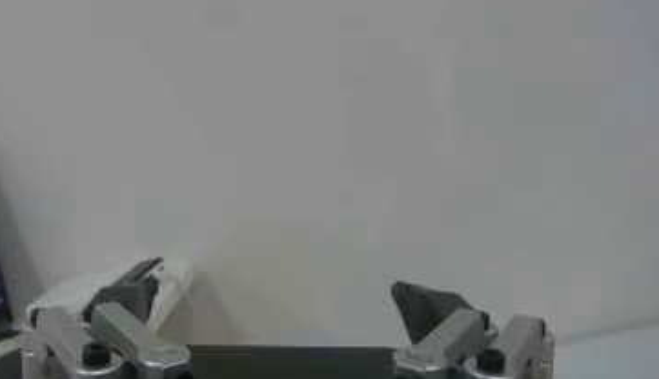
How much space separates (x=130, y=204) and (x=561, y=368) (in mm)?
516

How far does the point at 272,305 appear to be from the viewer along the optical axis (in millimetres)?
736

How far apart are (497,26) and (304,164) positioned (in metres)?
0.253

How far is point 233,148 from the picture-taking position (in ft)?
2.280

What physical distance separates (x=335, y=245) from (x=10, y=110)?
444 millimetres

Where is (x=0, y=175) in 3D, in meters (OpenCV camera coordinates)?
(-0.430, -0.017, 0.735)

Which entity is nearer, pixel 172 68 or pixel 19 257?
pixel 172 68

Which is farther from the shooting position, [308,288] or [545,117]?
[308,288]

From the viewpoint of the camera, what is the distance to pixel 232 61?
67.1cm

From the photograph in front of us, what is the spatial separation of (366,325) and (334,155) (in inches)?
8.07

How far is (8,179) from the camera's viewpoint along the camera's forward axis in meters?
0.736

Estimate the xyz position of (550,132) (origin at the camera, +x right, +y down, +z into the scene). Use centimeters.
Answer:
(22.9, -6.2, 65.7)

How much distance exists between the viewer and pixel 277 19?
0.655 metres

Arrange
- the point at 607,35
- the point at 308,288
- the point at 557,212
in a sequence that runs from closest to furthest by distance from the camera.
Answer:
the point at 607,35, the point at 557,212, the point at 308,288

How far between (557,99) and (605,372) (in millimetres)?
276

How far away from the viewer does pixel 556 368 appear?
67.5 centimetres

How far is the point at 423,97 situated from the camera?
0.661m

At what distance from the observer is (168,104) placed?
69.1 cm

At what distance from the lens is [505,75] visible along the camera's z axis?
64.8 cm

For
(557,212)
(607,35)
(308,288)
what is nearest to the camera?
(607,35)

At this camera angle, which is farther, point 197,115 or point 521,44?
point 197,115

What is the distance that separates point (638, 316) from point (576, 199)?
0.143 metres

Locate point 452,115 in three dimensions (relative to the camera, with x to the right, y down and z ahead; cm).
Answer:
(13.0, -8.1, 66.3)
